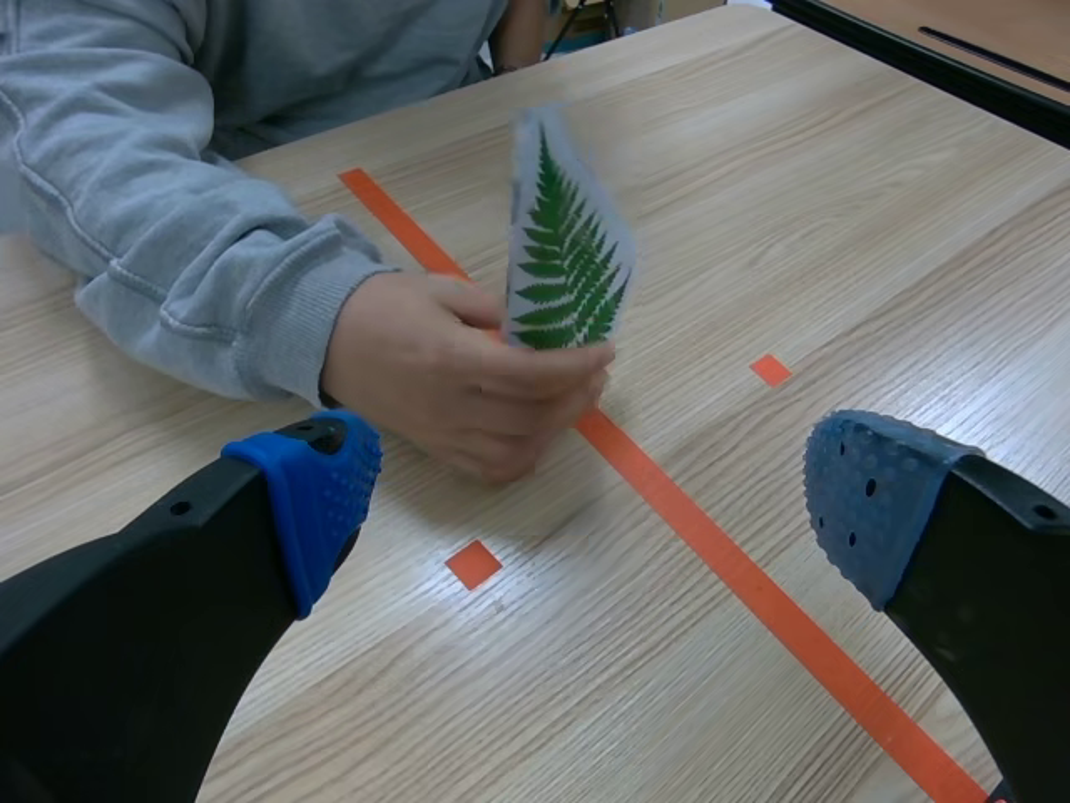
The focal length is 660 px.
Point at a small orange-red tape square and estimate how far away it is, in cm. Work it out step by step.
Pixel: (473, 564)
Opposite edges: (462, 549), (487, 580)
Apparent size = sqrt((487 - 462)^2 + (580 - 549)^2) = 40 px
Real size ≈ 2.0 cm
Depth = focal length * real size / apparent size = 660 * 2.0 / 40 = 33.0 cm
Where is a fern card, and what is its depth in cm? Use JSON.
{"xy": [574, 296], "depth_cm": 28.2}
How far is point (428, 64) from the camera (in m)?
0.592
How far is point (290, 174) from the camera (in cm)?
49.4
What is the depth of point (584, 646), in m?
0.294
